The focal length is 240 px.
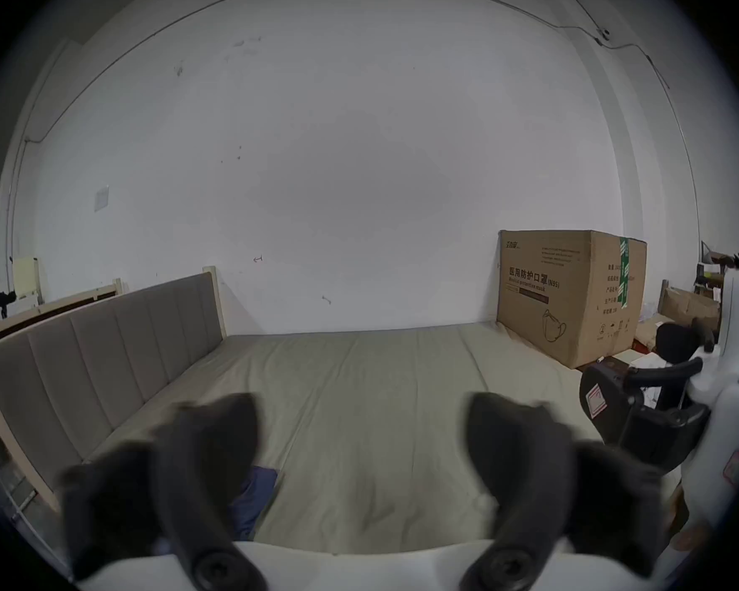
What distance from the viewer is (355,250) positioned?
110.5 cm

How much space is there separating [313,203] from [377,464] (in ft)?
3.42

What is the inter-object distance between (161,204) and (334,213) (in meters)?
1.04

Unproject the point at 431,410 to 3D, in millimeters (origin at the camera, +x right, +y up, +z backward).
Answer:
(163, -301, -565)

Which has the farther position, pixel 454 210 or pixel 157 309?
pixel 454 210

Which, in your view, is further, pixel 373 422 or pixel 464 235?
pixel 464 235

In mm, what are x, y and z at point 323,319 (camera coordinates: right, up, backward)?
(-225, -120, -1165)

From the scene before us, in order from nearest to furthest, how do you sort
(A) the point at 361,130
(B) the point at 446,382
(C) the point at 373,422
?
(C) the point at 373,422 → (B) the point at 446,382 → (A) the point at 361,130

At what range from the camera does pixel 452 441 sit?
0.45m

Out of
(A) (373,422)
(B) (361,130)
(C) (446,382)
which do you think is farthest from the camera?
(B) (361,130)

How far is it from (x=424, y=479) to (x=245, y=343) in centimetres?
97.9

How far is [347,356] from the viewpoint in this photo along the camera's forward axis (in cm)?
91.1

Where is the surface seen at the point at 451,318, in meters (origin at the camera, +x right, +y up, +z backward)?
(0.429, -0.123, -1.208)

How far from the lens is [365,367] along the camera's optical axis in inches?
31.98

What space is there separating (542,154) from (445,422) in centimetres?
149.2

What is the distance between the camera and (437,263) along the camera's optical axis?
1141mm

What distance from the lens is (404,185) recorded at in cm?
104.9

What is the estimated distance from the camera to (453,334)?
3.500 ft

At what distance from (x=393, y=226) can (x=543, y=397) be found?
36.42 inches

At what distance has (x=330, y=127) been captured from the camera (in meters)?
0.96

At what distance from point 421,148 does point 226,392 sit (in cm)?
131.0

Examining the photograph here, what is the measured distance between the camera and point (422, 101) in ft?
3.09

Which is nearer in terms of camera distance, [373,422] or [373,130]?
[373,422]
